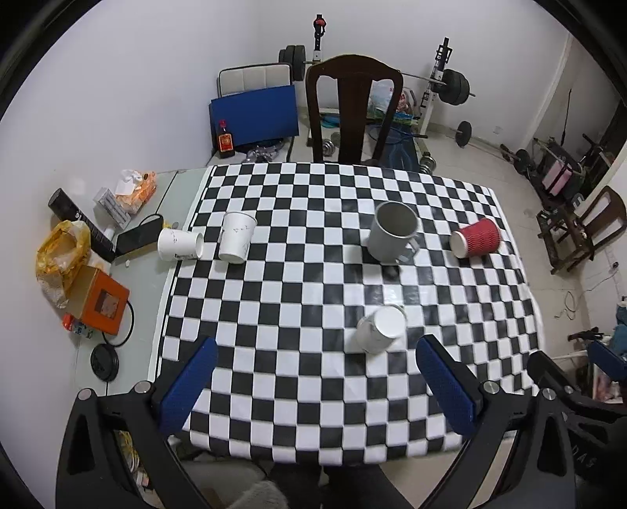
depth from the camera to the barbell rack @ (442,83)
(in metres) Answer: 1.342
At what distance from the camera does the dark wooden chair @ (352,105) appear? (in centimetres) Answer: 88.8
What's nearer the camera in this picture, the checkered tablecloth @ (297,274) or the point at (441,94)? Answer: checkered tablecloth @ (297,274)
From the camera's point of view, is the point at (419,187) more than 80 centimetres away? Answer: No
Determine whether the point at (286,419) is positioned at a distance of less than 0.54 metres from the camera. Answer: Yes
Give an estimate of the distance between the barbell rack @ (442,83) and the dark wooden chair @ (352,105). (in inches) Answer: 49.6
